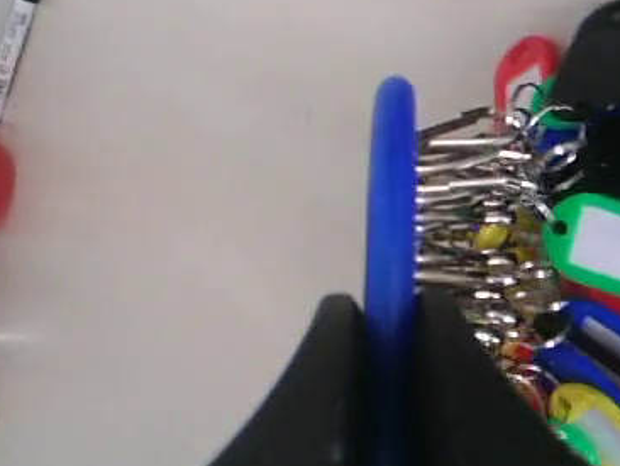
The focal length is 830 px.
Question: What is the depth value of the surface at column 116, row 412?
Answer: approx. 45.3 cm

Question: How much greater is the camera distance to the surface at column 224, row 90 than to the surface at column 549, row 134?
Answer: approx. 18.5 cm

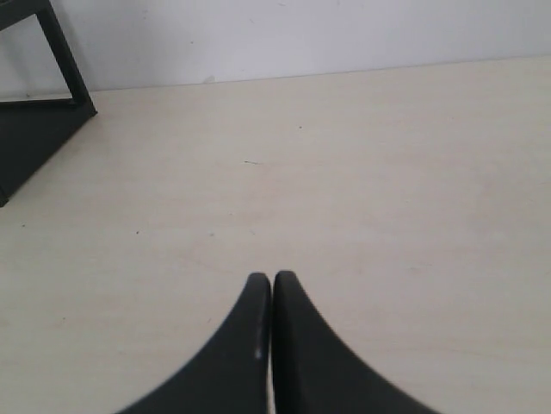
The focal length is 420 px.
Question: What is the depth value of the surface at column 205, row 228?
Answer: approx. 40.4 cm

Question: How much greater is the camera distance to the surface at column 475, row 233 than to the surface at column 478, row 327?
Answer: approx. 6.8 cm

